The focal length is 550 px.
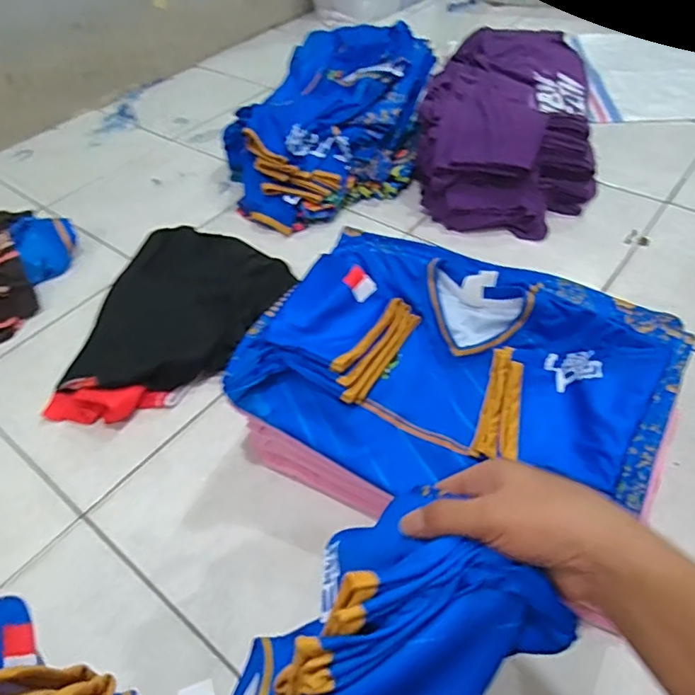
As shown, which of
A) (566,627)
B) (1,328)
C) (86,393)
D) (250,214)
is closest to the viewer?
(566,627)

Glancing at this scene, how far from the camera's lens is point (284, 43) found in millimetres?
2129

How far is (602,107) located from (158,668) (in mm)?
1667

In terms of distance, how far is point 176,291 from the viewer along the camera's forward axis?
1041mm

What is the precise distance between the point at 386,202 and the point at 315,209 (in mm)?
175

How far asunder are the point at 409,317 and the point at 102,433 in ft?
1.686

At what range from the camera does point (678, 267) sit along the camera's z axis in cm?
107.7

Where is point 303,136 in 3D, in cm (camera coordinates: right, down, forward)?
(-9.8, -46.5, 121.5)

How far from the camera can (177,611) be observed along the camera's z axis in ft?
2.251

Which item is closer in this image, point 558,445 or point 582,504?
point 582,504

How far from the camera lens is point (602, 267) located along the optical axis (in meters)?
1.082

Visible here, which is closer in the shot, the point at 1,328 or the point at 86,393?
the point at 86,393

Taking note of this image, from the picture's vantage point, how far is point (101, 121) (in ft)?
5.658

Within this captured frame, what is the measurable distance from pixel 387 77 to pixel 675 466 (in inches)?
42.07

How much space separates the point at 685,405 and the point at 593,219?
1.702 feet

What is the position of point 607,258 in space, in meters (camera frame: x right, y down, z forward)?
(0.522, -0.178, 1.104)

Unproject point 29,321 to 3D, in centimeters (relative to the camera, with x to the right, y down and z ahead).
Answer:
(-62.1, -5.0, 107.6)

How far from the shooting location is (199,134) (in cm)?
167.7

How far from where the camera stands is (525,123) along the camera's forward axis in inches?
45.85

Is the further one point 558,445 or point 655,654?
point 558,445

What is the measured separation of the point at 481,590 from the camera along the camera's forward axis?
0.328m

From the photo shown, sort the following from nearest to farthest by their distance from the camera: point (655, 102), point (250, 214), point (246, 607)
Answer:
point (246, 607) → point (250, 214) → point (655, 102)

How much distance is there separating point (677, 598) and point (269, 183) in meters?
1.114
